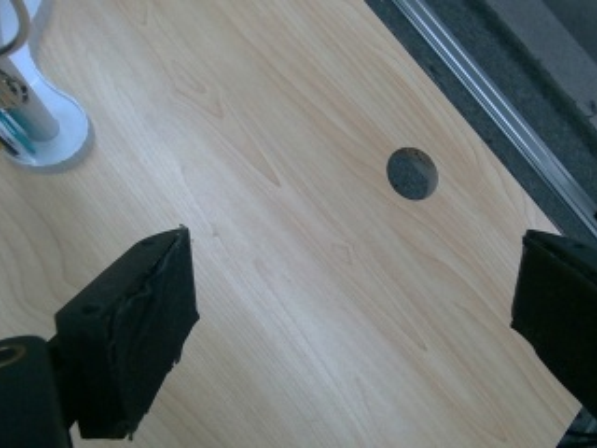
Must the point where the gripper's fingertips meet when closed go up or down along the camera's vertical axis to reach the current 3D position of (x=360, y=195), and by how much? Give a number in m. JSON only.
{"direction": "up", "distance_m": 0.031}

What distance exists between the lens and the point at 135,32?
328 millimetres

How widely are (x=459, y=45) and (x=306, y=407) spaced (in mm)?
1211

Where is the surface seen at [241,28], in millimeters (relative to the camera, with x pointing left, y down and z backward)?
(48, -167, -350)

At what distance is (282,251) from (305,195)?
5.0 cm

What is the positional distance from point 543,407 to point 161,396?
0.309m

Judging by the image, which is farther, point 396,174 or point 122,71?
point 396,174

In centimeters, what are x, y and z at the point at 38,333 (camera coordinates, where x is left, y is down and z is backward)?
(16.6, 7.0, -26.6)

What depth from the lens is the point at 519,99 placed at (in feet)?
3.913

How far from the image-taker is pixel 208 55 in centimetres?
33.7

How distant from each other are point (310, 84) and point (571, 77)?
131.4cm

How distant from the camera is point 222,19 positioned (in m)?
0.348

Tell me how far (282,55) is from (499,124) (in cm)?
101.1

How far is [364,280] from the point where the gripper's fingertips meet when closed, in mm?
218

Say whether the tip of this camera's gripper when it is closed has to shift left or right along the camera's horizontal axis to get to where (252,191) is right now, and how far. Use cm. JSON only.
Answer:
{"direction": "left", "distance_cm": 5.0}

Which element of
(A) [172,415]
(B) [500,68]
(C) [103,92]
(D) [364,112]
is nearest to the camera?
(A) [172,415]

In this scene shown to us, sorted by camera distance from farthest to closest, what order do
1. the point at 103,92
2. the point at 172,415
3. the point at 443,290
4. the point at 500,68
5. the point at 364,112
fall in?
the point at 500,68 > the point at 364,112 > the point at 443,290 > the point at 103,92 > the point at 172,415

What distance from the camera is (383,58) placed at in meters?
0.376

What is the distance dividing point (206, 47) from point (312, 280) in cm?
21.0

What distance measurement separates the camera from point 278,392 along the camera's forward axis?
29.0cm

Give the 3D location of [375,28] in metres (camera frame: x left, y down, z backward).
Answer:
(-0.074, -0.186, -0.382)

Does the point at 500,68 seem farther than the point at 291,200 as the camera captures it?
Yes

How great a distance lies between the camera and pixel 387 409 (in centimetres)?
30.4

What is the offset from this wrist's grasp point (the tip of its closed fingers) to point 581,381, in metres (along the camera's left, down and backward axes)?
(-0.038, 0.023, 0.040)

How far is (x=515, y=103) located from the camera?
3.886 ft

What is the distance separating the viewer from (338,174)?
33.9cm

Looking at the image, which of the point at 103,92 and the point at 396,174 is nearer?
the point at 103,92
